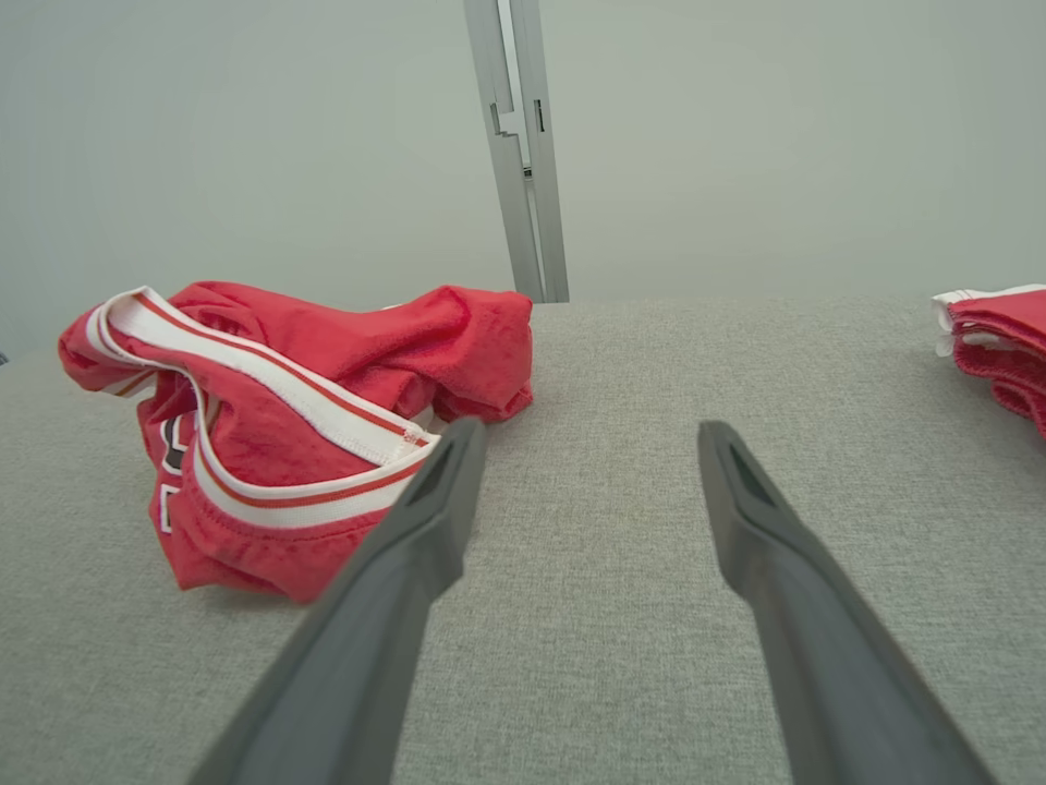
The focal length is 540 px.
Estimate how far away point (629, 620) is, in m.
0.20
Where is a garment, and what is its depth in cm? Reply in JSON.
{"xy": [303, 388], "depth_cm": 21.3}
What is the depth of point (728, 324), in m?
0.39
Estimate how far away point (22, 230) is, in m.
0.81
